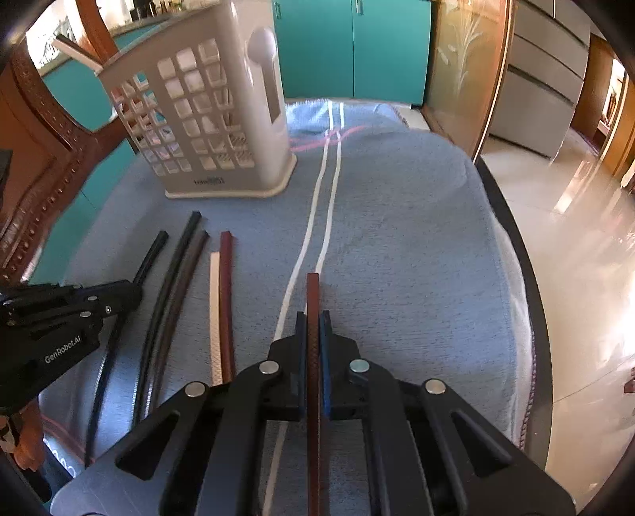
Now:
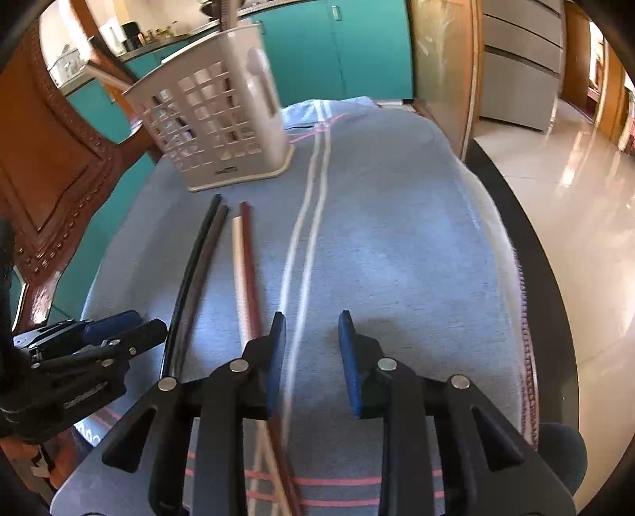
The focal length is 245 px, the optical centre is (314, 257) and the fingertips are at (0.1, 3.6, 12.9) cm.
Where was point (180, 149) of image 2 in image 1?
[157, 148]
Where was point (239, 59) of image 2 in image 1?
[238, 40]
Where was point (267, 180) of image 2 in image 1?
[259, 201]
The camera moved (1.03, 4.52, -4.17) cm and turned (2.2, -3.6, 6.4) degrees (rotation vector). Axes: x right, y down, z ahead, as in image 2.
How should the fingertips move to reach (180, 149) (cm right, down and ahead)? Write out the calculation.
In image 1: (157, 148)
Lens distortion: too large to triangulate
Depth ≈ 21.9 cm
Right of the camera ≈ -14.6 cm
Down from the camera ≈ -11.8 cm
Offset = (right, down, depth) - fingertips = (-14.6, -11.8, 21.9) - (0.1, 3.6, 12.9) = (-14.7, -15.4, 9.0) cm
Between the fingers? no
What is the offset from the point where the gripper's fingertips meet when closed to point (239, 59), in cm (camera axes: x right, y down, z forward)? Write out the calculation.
In image 1: (238, 40)
Lens distortion: too large to triangulate
Depth ≈ 14.0 cm
Right of the camera ≈ -6.0 cm
Down from the camera ≈ -15.8 cm
Offset = (right, down, depth) - fingertips = (-6.0, -15.8, 14.0) - (0.1, 3.6, 12.9) = (-6.1, -19.4, 1.1) cm
Between the fingers? no
